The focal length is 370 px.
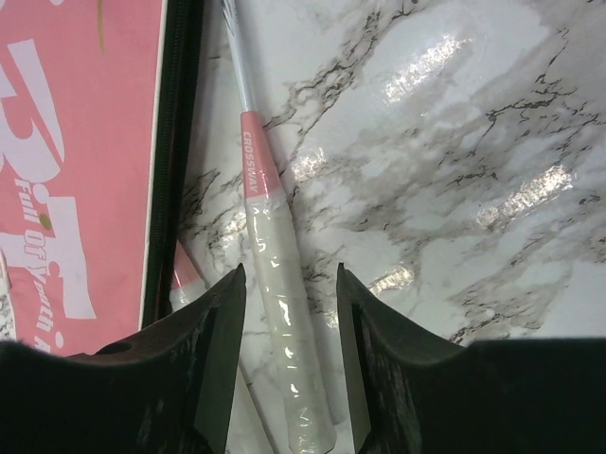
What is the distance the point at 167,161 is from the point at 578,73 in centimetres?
20.9

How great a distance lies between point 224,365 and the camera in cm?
11.0

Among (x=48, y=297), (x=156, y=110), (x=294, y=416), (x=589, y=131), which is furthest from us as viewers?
(x=48, y=297)

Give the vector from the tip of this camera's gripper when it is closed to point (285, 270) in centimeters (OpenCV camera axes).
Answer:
(-0.5, 0.4, 5.8)

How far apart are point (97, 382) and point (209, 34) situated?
0.210 meters

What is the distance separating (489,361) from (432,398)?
1.8 cm

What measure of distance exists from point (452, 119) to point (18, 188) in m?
0.277

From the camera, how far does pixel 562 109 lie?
16.8cm

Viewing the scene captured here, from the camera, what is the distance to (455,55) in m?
0.175

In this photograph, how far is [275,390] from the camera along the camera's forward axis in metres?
0.254

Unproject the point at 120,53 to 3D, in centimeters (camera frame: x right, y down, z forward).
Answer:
(-10.0, -9.5, 19.8)

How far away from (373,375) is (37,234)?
26.7 centimetres

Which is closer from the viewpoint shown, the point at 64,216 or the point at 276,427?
the point at 64,216

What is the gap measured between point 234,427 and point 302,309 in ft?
0.337

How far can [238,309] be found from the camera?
0.431 feet

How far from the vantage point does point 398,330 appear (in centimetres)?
8.6

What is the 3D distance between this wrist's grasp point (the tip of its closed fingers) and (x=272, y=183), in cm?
6.8

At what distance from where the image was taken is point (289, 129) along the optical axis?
0.208 meters

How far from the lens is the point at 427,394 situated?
4.9cm

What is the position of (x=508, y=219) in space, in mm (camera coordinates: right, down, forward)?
(102, -5, 186)

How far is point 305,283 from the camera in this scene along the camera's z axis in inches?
8.98

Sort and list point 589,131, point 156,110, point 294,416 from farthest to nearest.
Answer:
point 294,416 > point 156,110 > point 589,131

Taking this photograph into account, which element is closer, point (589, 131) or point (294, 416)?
point (589, 131)

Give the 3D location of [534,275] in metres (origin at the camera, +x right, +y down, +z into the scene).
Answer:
(0.117, 0.024, 0.188)

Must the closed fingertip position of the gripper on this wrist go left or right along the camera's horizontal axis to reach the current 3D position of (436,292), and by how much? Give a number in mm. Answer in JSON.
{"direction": "right", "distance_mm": 79}

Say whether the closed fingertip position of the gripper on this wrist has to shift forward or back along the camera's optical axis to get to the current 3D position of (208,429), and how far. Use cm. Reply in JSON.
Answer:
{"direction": "back", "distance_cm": 5.7}

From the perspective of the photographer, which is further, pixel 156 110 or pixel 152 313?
pixel 152 313
